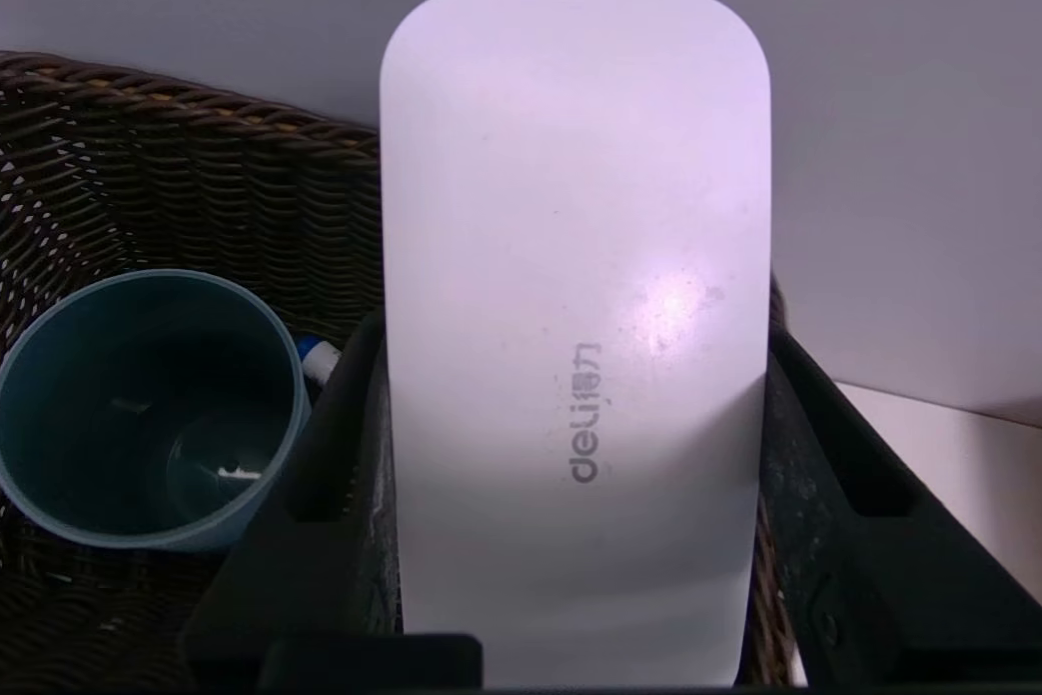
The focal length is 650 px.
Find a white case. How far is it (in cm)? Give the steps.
Pixel: (575, 98)
Edge pixels: (388, 338), (766, 335)
Size in the image = √((766 - 388)² + (338 - 335)²) = 378 px
Actual size ≈ 6.6 cm
Depth = focal length · actual size / size in the image = 650 · 6.6 / 378 = 11.3 cm
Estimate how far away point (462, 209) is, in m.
0.109
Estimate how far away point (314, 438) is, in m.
0.096
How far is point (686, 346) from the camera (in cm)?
11.3
